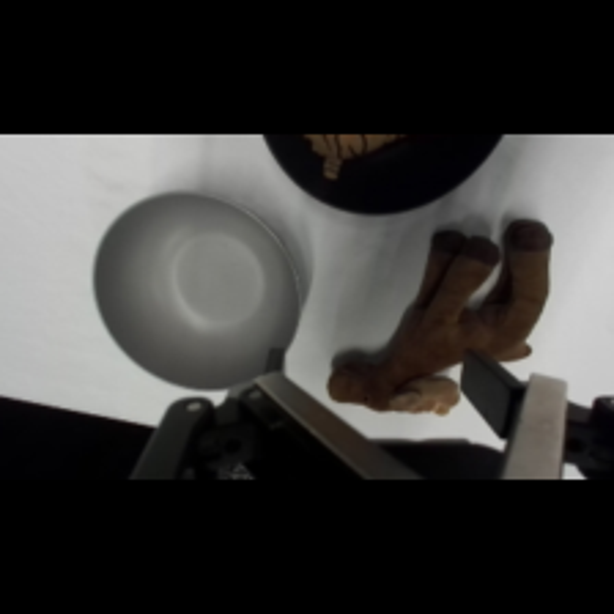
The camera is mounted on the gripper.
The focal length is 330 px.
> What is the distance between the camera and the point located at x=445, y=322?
That's 10.8 inches.
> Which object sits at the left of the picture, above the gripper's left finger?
A grey bowl
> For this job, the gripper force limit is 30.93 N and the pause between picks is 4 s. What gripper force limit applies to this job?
30.93 N
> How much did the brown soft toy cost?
Can't tell from the photo
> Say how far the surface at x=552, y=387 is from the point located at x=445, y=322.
Close to 7.0 inches.
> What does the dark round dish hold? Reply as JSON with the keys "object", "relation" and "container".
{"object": "orange-brown item with dark stripes", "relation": "in", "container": "black dish"}
